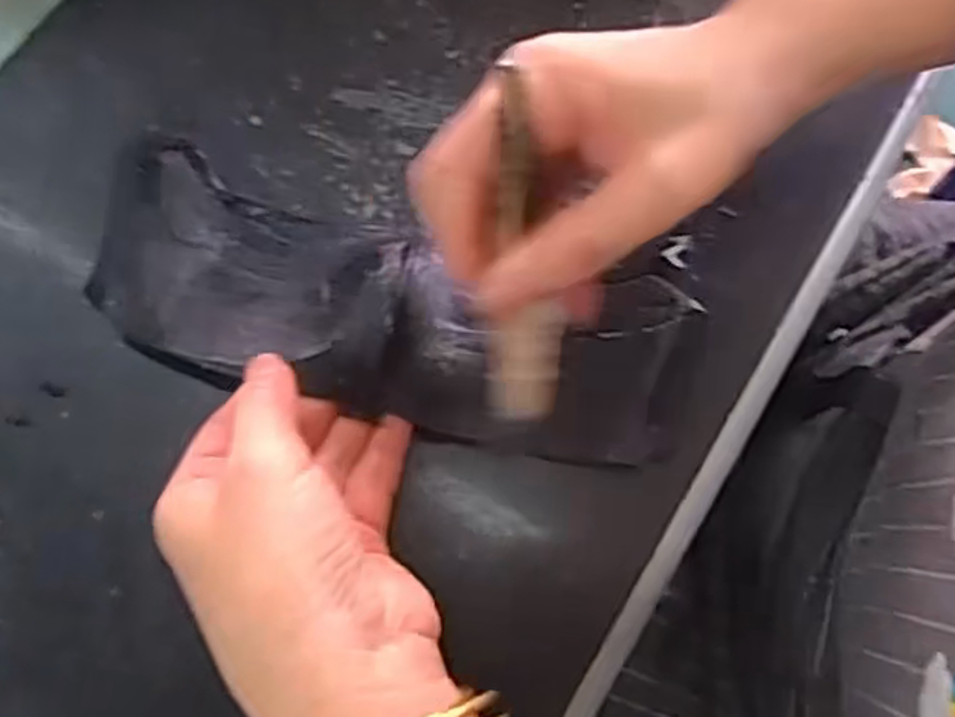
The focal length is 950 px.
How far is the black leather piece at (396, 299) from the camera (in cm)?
32.7
